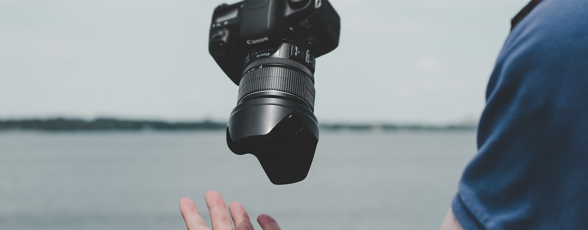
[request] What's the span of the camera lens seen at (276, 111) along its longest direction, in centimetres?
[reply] The longest side of the camera lens seen at (276, 111) is approximately 14.4 cm.
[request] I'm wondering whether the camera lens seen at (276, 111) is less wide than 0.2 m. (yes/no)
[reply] Yes
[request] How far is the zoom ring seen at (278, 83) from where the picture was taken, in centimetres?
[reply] The range from the camera to the zoom ring seen at (278, 83) is 89.0 cm.
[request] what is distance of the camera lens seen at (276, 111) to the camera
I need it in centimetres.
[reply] The camera lens seen at (276, 111) appears at a camera distance of 83.4 cm.
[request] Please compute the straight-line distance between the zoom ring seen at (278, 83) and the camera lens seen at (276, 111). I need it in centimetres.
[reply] A straight line from the zoom ring seen at (278, 83) to the camera lens seen at (276, 111) would be 6.4 cm long.
